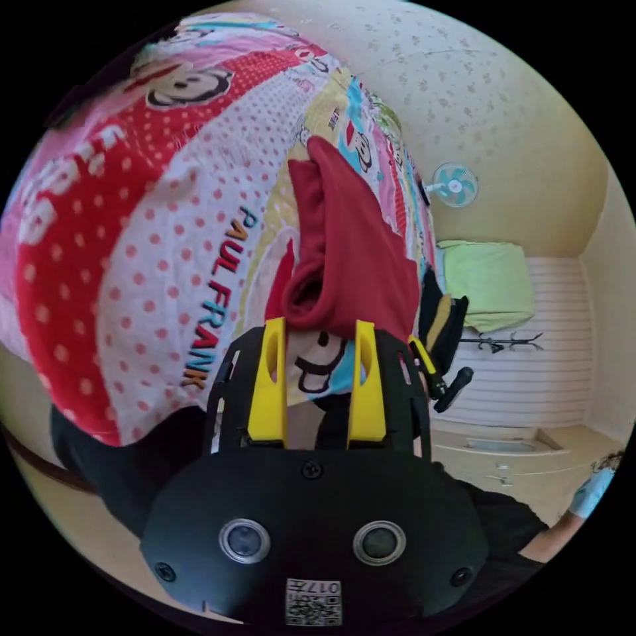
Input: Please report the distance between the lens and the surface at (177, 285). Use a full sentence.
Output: The camera is separated from the surface at (177, 285) by 11.6 cm.
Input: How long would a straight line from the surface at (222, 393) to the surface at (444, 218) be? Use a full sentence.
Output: The Euclidean distance from the surface at (222, 393) to the surface at (444, 218) measures 243.0 cm.
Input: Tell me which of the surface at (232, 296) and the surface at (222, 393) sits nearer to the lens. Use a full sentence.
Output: In the comparison between the surface at (232, 296) and the surface at (222, 393), the closer to the camera is the surface at (222, 393).
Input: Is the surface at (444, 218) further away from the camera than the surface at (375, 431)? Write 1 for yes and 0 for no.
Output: 1
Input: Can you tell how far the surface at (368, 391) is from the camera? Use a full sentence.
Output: The depth at the surface at (368, 391) is 7.6 cm.
